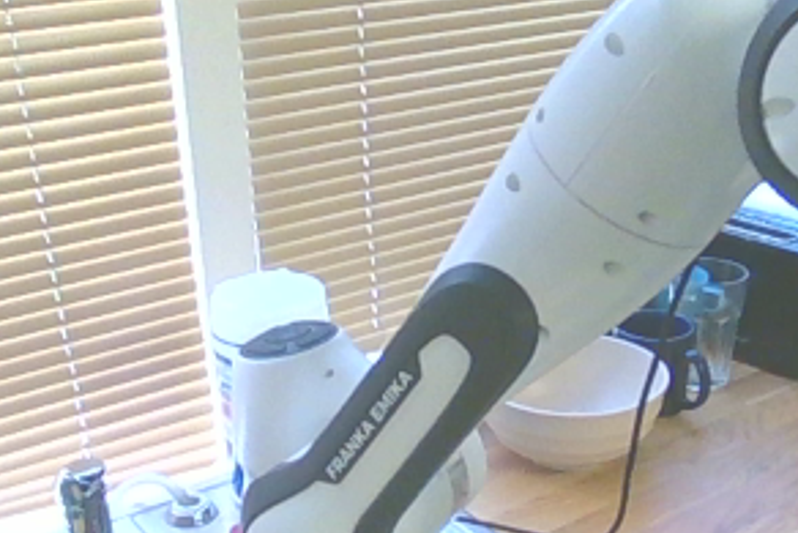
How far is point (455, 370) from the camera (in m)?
0.527
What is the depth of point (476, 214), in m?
0.538
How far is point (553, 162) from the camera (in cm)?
51.0
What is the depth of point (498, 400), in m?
0.540
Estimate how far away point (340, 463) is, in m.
0.575
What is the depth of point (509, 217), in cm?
51.9
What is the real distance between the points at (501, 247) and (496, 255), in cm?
0.5
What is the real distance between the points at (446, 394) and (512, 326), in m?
0.050
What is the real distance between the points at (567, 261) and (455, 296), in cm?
5.5
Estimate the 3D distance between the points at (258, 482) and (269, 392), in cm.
8.8
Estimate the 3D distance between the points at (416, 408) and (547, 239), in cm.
10.7
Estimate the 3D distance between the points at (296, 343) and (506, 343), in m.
0.215
